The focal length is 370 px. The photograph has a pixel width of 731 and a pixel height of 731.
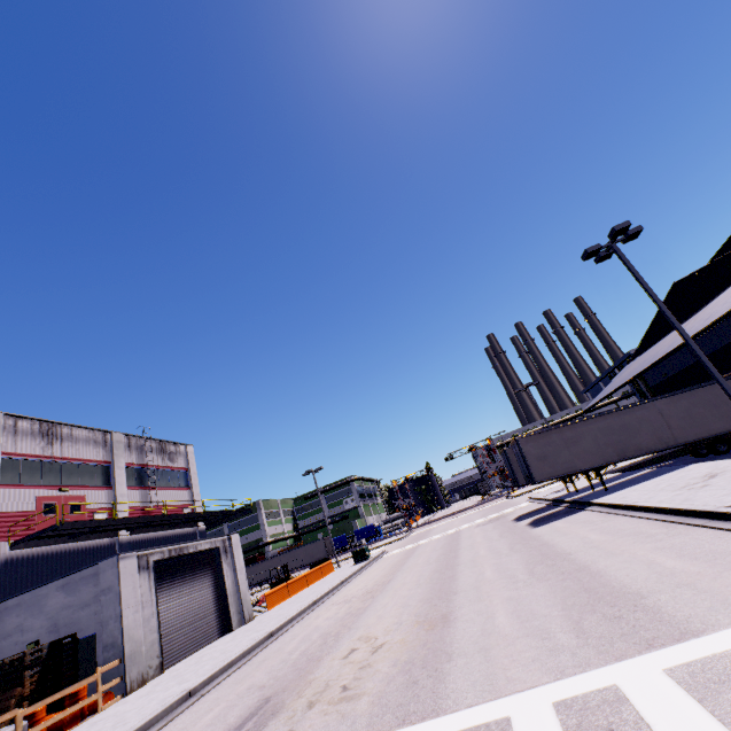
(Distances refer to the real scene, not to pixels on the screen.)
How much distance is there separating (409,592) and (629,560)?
27.8ft

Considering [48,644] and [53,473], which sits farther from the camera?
[53,473]

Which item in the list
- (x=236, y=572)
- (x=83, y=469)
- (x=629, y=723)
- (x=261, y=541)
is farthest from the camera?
(x=261, y=541)

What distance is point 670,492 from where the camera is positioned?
524 inches

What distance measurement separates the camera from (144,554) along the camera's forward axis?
54.7 feet

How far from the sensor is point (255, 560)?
221ft

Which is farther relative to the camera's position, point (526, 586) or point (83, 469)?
point (83, 469)

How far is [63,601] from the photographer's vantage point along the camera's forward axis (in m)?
15.5

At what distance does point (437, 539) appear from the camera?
30.8 metres

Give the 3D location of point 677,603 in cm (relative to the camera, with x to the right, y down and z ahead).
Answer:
(512, 391, 604)

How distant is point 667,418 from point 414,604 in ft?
58.2

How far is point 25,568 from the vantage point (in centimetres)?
1911

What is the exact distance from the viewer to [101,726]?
1057 cm

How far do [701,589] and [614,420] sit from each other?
55.8 feet

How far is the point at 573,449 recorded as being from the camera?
21.0 metres

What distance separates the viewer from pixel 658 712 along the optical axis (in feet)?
12.9

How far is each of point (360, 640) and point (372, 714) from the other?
4.83m

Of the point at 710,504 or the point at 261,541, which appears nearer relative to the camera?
the point at 710,504

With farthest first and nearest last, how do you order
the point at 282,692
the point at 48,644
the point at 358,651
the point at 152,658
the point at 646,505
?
the point at 152,658
the point at 48,644
the point at 646,505
the point at 358,651
the point at 282,692

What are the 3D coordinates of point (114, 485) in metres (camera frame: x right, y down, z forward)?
(-17.68, 8.52, 25.80)

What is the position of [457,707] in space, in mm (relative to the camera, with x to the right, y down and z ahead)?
(1353, 5050, 5416)

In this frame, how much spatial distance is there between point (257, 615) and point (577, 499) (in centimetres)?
2027

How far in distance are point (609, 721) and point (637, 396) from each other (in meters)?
89.7
